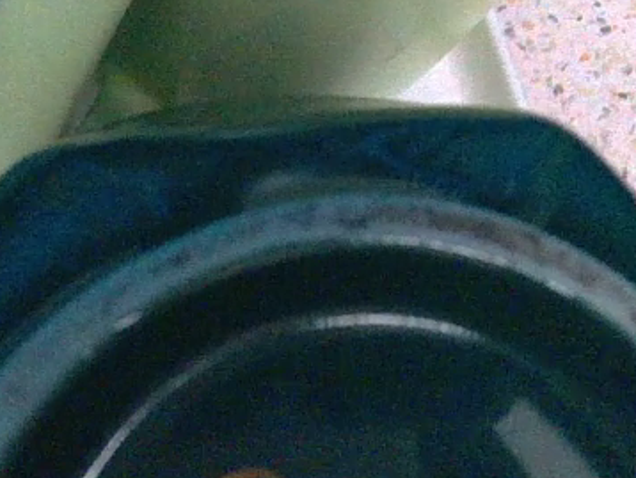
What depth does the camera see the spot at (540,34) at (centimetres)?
about 17.3 cm
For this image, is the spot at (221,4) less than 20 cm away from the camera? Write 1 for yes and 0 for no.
1
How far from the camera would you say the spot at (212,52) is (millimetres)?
about 87 mm
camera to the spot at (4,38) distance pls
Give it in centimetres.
about 7.0 cm
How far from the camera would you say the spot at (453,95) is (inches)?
about 6.4 in
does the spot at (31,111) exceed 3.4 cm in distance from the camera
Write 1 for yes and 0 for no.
1
